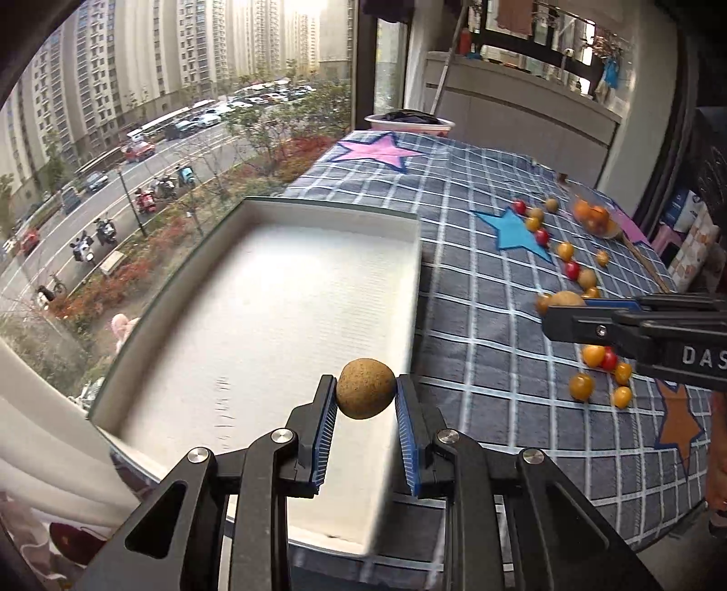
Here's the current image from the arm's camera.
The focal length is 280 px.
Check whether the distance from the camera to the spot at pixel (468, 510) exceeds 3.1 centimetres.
yes

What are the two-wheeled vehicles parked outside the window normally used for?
Riding around town

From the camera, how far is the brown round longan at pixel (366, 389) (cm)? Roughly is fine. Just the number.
11

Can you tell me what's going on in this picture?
A gripper holds a small round brown object near an empty white-lined tray on a table by a window, with small round fruits and star shapes on the cloth and a street with tall buildings outside.

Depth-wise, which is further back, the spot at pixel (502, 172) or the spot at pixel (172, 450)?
spot at pixel (502, 172)

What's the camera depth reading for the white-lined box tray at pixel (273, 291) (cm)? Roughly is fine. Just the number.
24

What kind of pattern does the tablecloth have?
It has a grid of pale lines on a dark grey-blue background.

